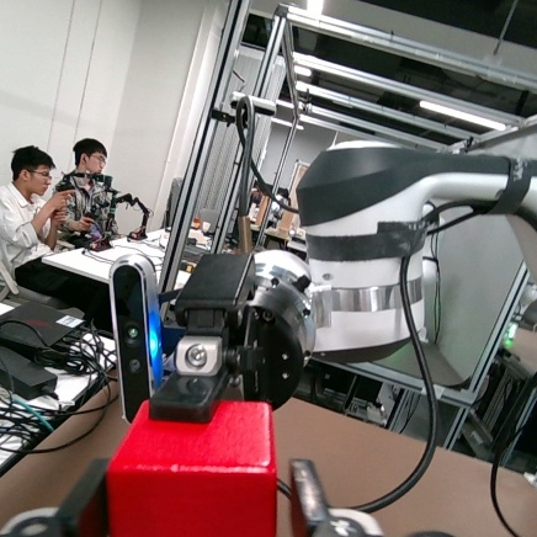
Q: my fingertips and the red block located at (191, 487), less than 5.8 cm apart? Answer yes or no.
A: yes
